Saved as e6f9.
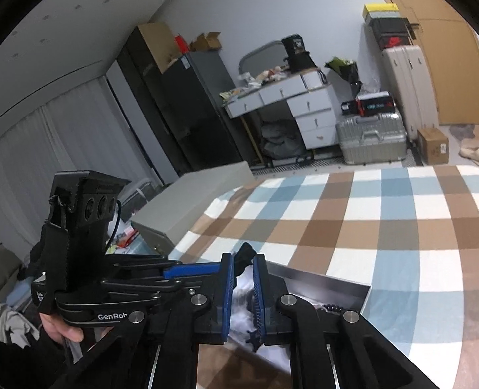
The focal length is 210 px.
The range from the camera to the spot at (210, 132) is 210.0 cm.
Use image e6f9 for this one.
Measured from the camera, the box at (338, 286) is 16.4 cm away.
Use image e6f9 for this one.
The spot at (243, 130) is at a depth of 208.7 cm.
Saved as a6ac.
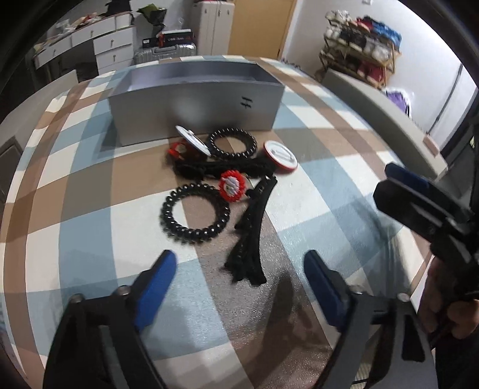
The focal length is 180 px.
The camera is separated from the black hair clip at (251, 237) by 12.7 cm.
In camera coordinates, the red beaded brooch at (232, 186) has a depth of 13.4 cm.
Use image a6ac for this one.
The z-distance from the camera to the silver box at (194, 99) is 15.3 cm.
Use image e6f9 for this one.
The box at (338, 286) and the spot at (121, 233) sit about 124.2 cm from each other.
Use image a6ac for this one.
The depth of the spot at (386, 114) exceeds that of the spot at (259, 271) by 17.1 cm.
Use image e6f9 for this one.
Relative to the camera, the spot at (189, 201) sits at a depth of 59.1 cm.
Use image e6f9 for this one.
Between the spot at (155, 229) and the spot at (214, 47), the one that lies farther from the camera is the spot at (214, 47).
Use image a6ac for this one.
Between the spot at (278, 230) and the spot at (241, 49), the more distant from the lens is the spot at (241, 49).
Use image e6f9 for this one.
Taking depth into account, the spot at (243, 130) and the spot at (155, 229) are 176.5 cm apart.
